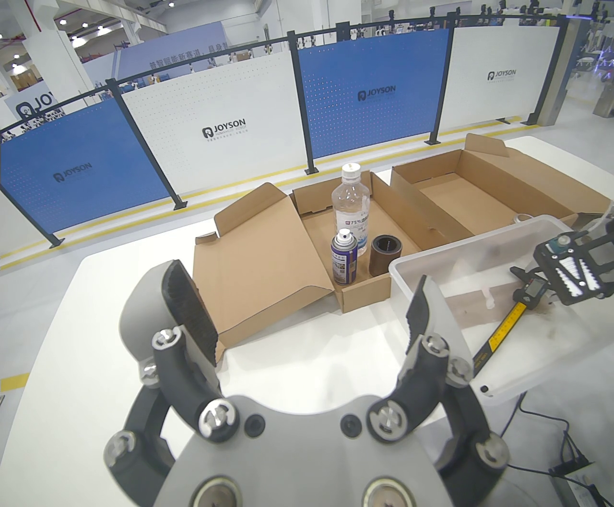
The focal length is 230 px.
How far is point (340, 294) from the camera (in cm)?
35.8
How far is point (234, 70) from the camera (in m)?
1.860
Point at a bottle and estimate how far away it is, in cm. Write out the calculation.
Pixel: (350, 198)
Endpoints: (334, 209), (368, 209)
Apparent size = 368 - 334 = 34 px
Real size ≈ 6.0 cm
Distance from the camera = focal length · real size / apparent size = 230 · 6.0 / 34 = 40.6 cm
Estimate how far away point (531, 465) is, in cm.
22.5
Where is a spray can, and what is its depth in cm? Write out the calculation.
Pixel: (344, 245)
Endpoints: (332, 256), (357, 256)
Apparent size = 357 - 332 = 25 px
Real size ≈ 4.3 cm
Distance from the camera = focal length · real size / apparent size = 230 · 4.3 / 25 = 39.6 cm
